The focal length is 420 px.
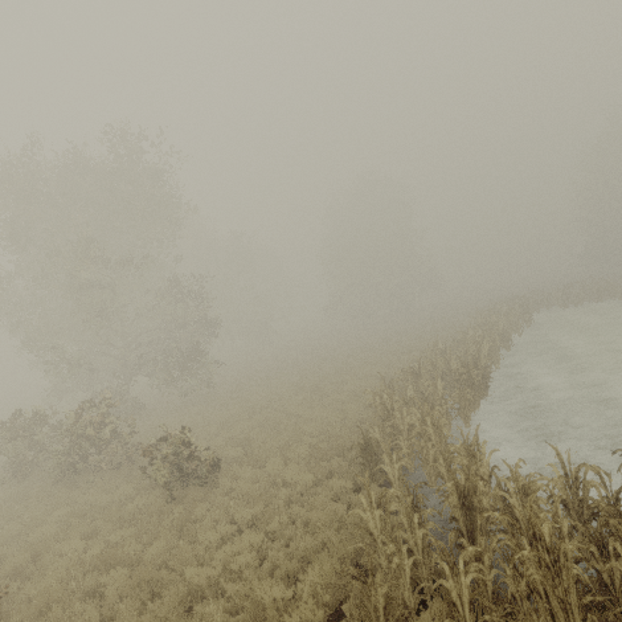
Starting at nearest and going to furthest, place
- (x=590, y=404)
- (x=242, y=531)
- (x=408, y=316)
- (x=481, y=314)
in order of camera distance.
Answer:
(x=242, y=531) < (x=590, y=404) < (x=481, y=314) < (x=408, y=316)

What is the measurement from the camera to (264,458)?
14339 millimetres

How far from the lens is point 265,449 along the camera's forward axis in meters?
14.8

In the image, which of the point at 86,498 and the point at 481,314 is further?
the point at 481,314

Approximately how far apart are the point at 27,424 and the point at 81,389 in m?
11.8

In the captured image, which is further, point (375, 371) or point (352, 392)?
point (375, 371)

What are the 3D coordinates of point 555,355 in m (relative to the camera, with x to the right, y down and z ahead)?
(12.14, 2.09, 22.08)

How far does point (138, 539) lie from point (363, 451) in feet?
19.6

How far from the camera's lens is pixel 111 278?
22628mm

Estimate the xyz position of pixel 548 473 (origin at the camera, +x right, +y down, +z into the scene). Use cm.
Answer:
(573, 386, 1103)

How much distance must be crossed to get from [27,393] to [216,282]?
2881 cm

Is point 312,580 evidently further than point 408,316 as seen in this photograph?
No

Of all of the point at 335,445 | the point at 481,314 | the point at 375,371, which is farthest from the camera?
the point at 481,314

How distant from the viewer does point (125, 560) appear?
967 cm

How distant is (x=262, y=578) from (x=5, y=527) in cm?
912

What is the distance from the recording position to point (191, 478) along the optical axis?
13.2 meters

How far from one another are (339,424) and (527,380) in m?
8.39

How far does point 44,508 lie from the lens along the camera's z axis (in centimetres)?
1389
